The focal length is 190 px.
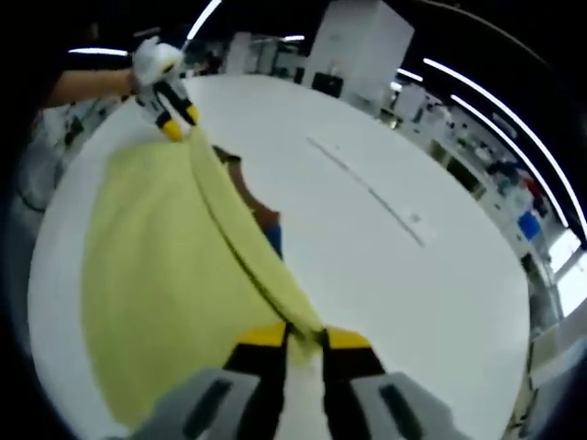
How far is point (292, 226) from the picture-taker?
0.194 m

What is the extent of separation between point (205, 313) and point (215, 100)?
0.635 m

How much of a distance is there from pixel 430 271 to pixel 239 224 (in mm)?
231

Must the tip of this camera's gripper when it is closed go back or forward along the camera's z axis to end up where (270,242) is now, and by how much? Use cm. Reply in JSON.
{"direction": "forward", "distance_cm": 3.9}

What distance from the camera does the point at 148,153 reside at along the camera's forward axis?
0.211 m

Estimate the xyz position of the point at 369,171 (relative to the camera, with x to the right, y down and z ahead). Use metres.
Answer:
(0.125, -0.117, 0.326)

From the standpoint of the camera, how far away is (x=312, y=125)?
1.413 ft

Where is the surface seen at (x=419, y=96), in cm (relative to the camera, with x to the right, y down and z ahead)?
(124.0, -145.6, 134.2)

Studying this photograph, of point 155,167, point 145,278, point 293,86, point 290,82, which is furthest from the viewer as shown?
point 290,82

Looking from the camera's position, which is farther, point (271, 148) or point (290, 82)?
point (290, 82)

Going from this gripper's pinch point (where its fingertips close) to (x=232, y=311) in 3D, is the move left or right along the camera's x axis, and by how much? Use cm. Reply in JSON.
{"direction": "left", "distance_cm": 5.9}

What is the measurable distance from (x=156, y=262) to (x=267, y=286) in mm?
96

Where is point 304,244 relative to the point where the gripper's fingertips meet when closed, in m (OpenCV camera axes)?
(-0.008, -0.047, 0.056)

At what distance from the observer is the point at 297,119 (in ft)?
1.435

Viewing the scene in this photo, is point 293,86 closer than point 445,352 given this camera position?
No

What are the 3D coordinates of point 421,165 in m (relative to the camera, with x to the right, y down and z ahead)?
(0.375, -0.218, 0.490)

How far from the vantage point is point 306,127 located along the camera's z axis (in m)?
0.408

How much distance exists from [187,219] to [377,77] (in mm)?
2809

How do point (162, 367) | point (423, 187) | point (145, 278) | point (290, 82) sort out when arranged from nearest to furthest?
point (162, 367) < point (145, 278) < point (423, 187) < point (290, 82)

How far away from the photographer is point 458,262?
0.771 ft

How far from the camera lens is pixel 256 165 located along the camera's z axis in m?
0.251

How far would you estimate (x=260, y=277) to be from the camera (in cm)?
13.4

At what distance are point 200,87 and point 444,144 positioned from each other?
85.73 inches

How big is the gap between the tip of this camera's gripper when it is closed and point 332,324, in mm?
24

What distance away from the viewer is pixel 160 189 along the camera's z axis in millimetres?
173

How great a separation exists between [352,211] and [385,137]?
51.0cm
